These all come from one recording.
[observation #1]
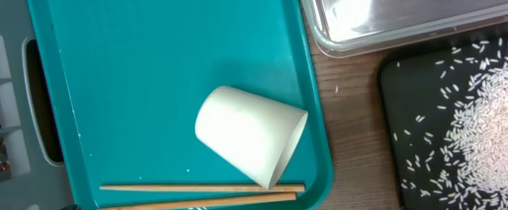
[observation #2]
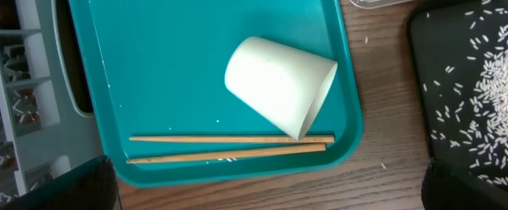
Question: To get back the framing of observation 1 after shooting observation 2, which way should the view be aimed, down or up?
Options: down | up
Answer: up

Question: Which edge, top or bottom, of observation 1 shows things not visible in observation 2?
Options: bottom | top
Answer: top

